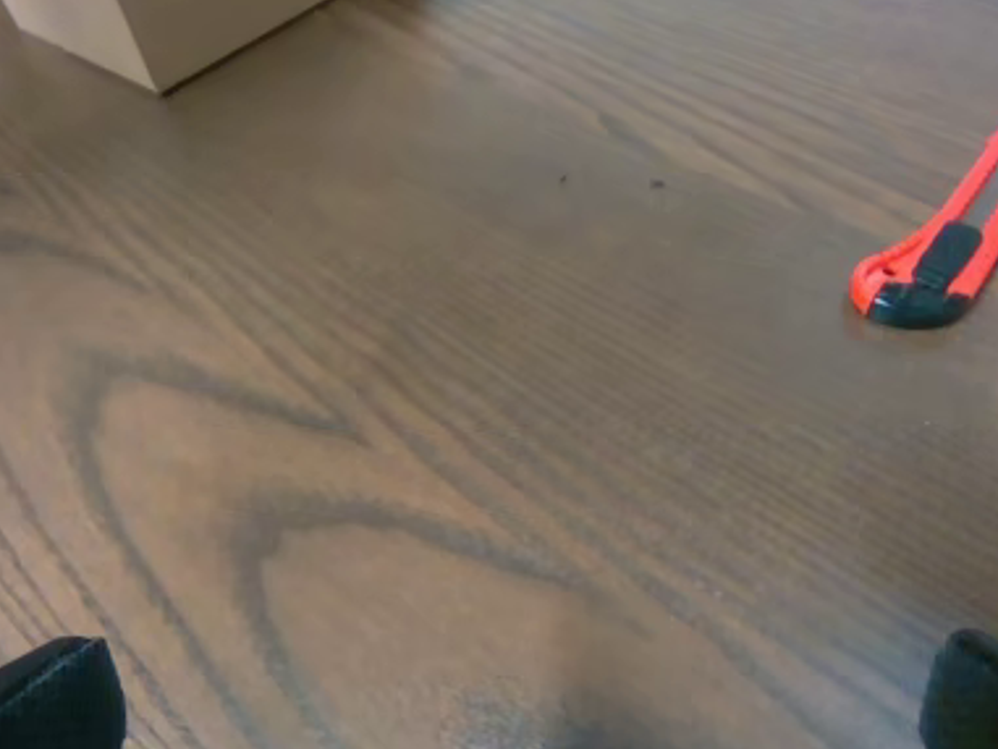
If the camera had to dodge the red-and-black cutter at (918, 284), which way should it dodge, left or right?
left
Is the claim 'the red-and-black cutter is not on the left side of the photo' correct?
yes
